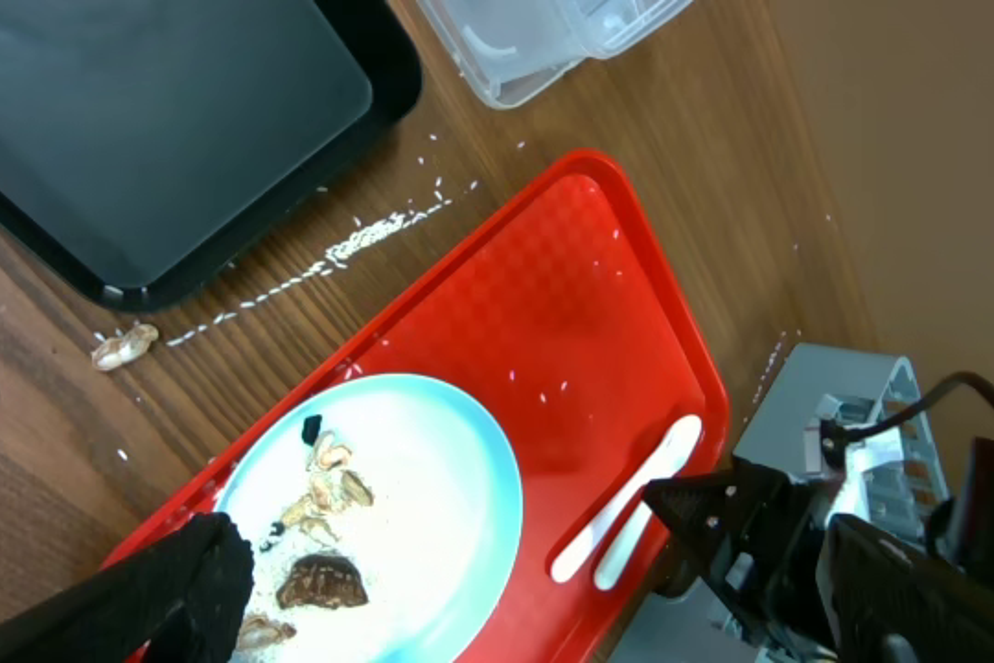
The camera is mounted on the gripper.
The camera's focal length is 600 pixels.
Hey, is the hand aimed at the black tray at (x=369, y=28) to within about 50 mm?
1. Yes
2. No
2.
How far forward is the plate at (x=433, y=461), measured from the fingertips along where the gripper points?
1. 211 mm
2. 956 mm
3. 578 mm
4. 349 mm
1.
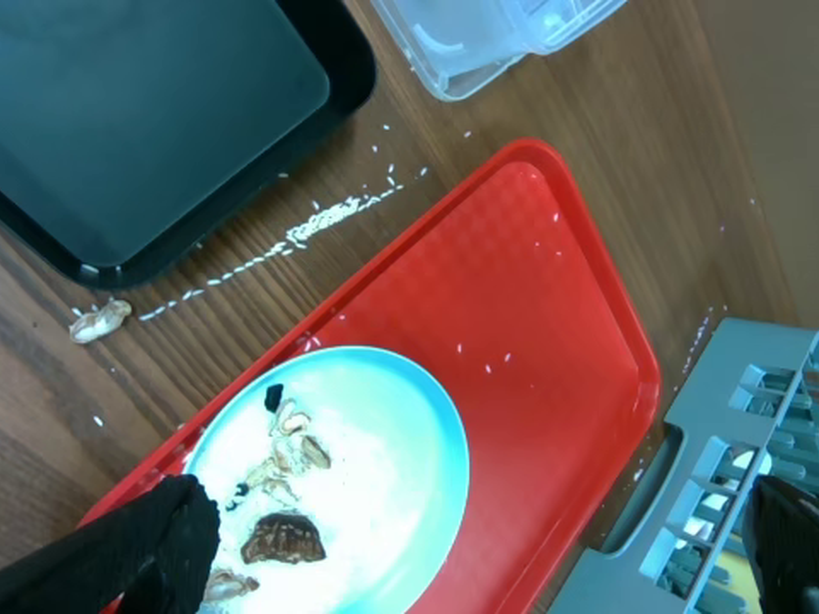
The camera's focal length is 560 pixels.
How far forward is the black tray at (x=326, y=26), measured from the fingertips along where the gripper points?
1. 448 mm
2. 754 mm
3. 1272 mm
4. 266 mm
4.
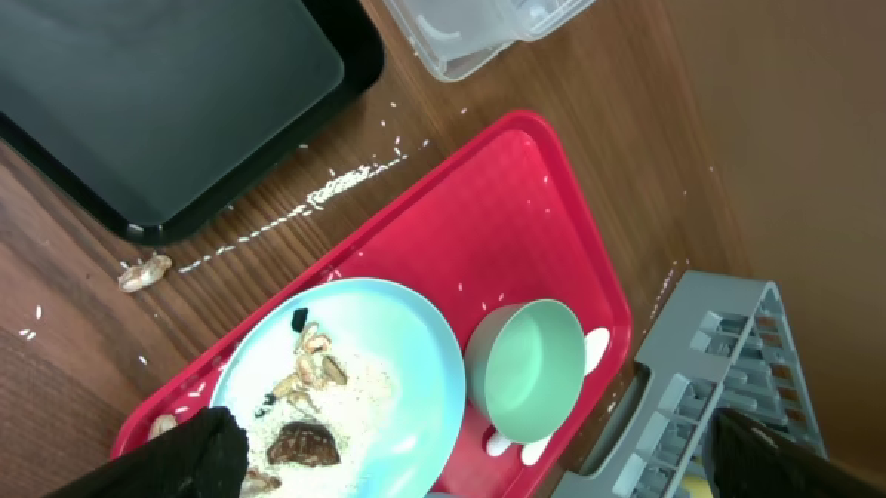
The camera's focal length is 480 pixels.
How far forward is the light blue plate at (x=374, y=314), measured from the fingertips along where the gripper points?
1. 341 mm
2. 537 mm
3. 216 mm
3.
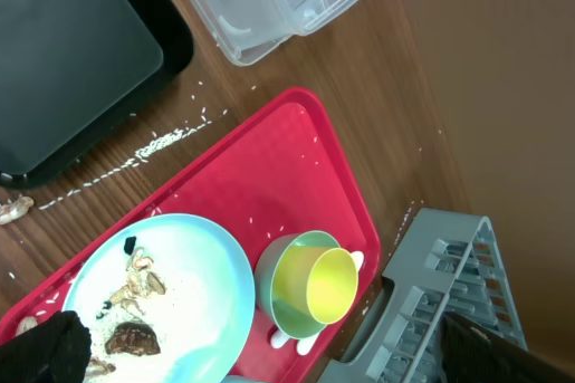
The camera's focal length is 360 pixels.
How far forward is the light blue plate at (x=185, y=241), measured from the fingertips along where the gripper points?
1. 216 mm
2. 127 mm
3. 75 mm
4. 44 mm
1.
